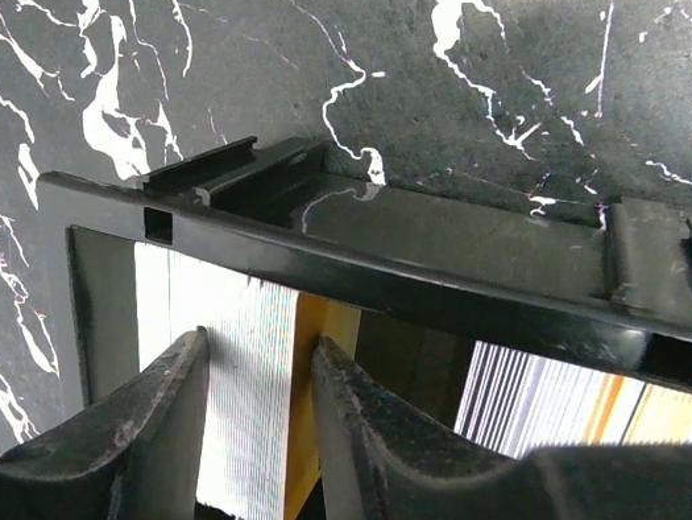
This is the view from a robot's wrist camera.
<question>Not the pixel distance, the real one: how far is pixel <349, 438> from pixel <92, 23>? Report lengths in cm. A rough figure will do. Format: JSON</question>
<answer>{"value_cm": 18}</answer>
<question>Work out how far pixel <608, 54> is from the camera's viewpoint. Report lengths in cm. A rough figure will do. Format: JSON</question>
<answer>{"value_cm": 14}</answer>
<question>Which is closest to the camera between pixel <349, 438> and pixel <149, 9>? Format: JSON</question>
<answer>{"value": "pixel <349, 438>"}</answer>
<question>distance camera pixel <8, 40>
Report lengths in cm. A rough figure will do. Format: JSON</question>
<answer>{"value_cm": 21}</answer>
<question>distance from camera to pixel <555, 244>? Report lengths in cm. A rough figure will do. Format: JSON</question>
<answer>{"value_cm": 13}</answer>
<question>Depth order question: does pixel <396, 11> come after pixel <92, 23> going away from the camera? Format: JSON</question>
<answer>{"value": false}</answer>
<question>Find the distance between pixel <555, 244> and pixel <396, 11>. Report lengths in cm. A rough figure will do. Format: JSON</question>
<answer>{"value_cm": 8}</answer>
